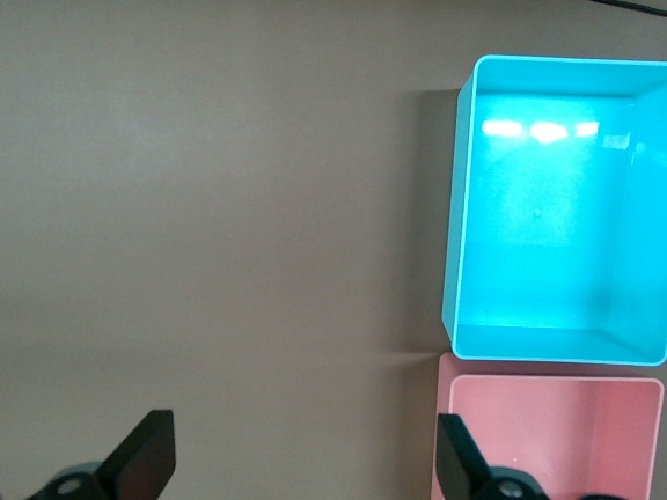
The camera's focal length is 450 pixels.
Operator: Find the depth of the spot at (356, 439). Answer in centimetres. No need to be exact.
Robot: 60
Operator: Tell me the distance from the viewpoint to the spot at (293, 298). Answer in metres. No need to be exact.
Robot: 0.58
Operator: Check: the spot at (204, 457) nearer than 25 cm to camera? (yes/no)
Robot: No.
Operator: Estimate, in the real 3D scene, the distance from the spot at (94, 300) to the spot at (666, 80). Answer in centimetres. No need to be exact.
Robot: 73
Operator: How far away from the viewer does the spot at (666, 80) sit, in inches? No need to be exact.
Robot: 19
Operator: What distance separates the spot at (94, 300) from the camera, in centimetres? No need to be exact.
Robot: 59
